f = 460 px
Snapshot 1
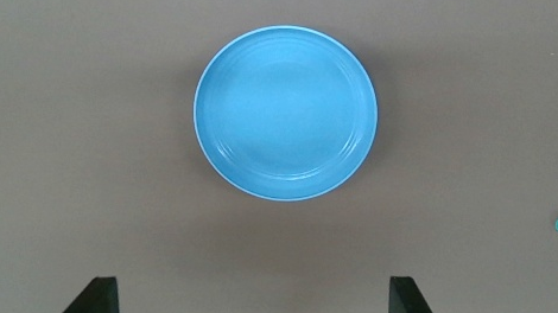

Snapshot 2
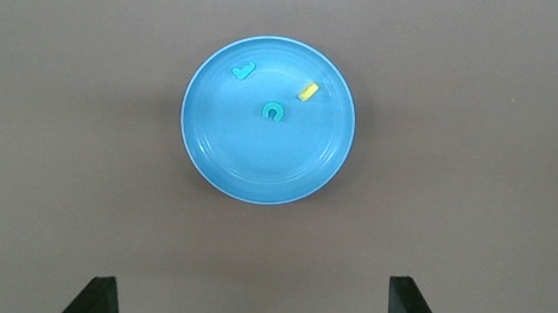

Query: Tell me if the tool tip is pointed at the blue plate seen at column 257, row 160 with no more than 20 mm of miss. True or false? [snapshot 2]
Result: false
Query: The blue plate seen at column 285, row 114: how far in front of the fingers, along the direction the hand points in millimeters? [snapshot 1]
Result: 356
